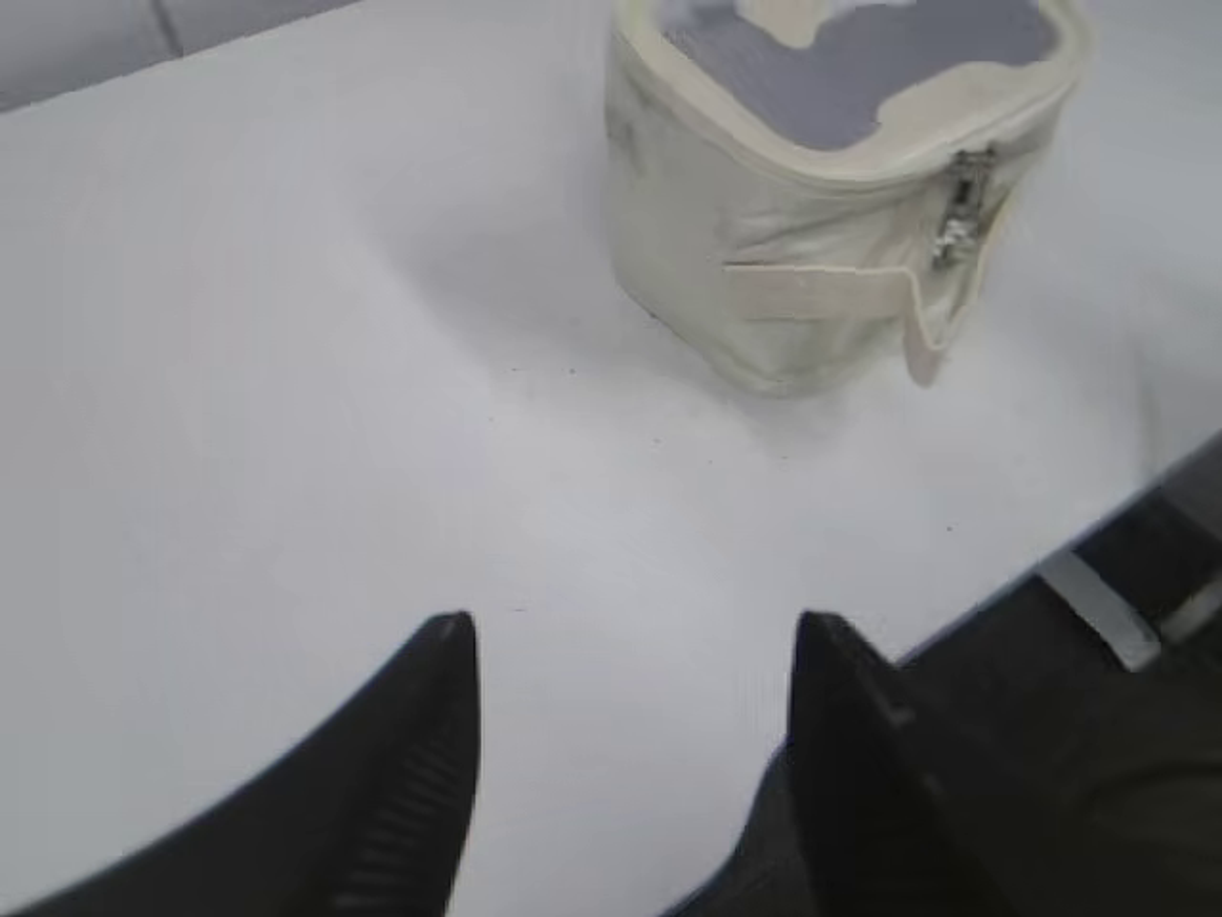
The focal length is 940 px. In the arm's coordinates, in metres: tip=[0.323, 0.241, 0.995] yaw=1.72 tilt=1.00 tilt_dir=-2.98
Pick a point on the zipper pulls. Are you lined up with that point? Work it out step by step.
Zipper pulls: pixel (961, 201)
Going straight down, the gripper lands: below the image
Offset right in the image ≈ 0.131 m
Offset up in the image ≈ 0.252 m
Image right, in the arm's axes = (cos(yaw), sin(yaw)) = (cos(1.72), sin(1.72)) = (-0.149, 0.989)
Image up, in the arm's axes = (-sin(yaw), cos(yaw)) = (-0.989, -0.149)
Move = offset right × image right + offset up × image up = 0.131 × (-0.149, 0.989) + 0.252 × (-0.989, -0.149) = (-0.269, 0.092) m
Target = tip + move = (0.323, 0.241) + (-0.269, 0.092) = (0.054, 0.333) m
Distance to move = √((-0.269)² + 0.092²) = 0.284 m
Lined up (within 0.02 m)? 0.284 ≥ 0.02, so no
